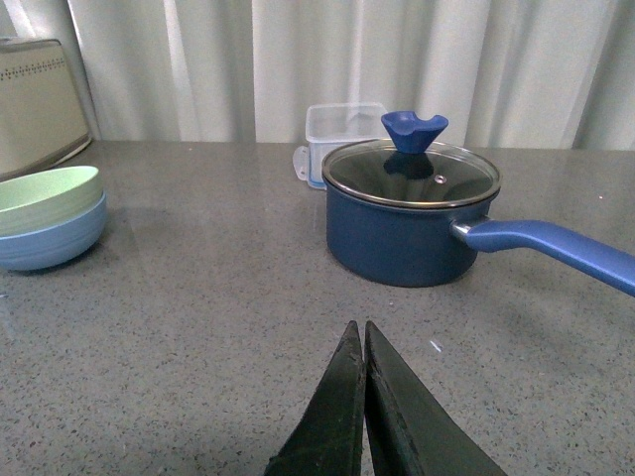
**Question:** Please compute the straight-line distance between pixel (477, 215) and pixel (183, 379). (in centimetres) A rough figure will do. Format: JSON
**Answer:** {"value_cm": 27}

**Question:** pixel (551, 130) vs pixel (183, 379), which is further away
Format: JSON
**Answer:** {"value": "pixel (551, 130)"}

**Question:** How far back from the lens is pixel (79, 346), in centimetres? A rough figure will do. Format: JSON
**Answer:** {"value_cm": 31}

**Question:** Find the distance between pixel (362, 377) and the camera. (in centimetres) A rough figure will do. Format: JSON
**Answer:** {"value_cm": 8}

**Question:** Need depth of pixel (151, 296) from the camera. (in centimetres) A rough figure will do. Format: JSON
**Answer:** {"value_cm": 36}

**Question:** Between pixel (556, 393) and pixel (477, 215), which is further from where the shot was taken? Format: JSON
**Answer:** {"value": "pixel (477, 215)"}

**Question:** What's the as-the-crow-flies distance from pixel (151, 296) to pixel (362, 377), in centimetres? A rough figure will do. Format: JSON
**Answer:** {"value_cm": 32}

